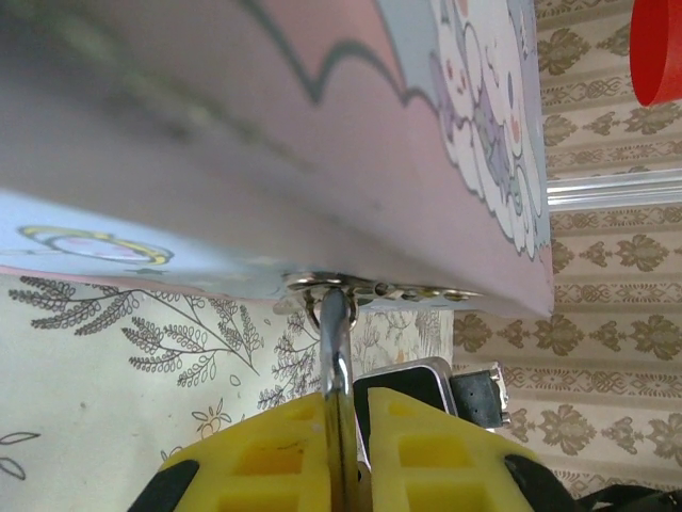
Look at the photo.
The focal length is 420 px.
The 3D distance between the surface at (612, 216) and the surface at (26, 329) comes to 0.830 meters.
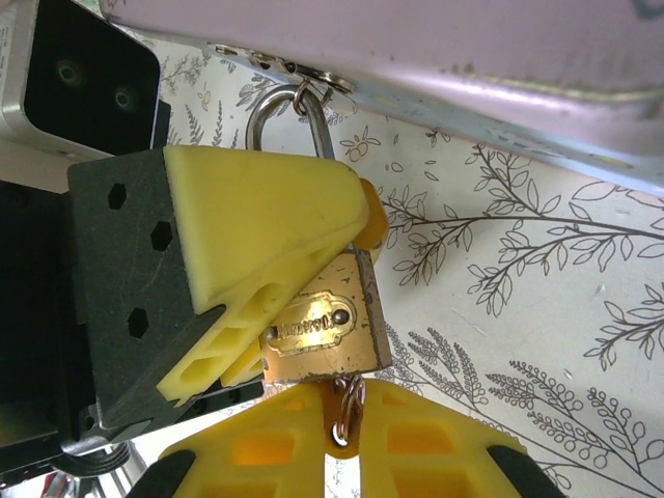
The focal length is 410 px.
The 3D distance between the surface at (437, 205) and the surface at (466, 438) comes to 0.074 meters.
